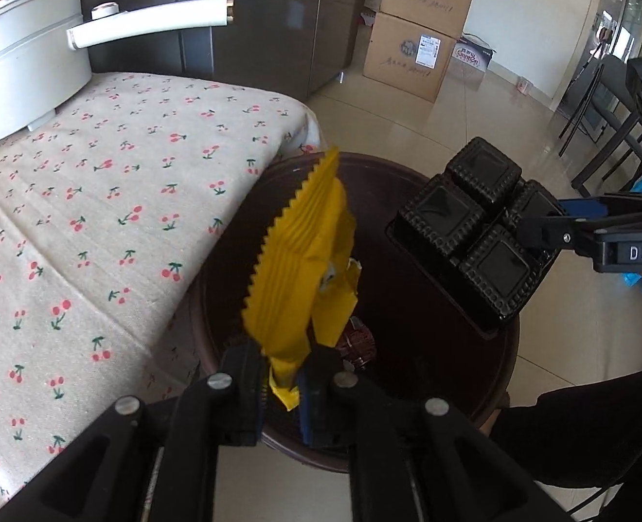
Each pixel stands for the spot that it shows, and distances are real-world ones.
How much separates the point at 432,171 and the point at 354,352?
0.569m

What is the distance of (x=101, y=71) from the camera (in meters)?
0.432

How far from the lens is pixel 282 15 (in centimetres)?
45.0

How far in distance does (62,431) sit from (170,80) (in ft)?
1.209

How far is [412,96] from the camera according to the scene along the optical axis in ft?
3.380

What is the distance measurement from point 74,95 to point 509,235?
1.646 ft

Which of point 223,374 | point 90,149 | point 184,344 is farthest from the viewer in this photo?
point 90,149

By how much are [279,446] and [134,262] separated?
0.415ft

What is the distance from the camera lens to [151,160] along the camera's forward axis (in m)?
0.190

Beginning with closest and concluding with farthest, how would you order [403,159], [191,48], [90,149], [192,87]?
1. [90,149]
2. [192,87]
3. [191,48]
4. [403,159]

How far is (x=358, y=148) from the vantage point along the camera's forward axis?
748mm

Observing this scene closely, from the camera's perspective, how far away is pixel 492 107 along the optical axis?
123.9 centimetres

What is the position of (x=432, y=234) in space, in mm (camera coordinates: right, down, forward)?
(69, -16, 175)

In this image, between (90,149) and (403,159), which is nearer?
(90,149)

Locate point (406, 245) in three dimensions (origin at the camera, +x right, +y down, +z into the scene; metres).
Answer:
(0.058, -0.010, 0.195)

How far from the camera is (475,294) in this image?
16.1 cm

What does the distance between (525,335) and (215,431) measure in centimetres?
69.9

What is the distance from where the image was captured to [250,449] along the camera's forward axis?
35.5 cm

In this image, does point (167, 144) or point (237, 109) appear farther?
point (237, 109)

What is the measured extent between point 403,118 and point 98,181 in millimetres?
954

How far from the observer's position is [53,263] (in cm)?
12.7

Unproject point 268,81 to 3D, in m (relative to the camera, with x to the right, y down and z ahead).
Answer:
(-0.100, -0.379, 0.543)

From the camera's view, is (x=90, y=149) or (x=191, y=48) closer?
(x=90, y=149)
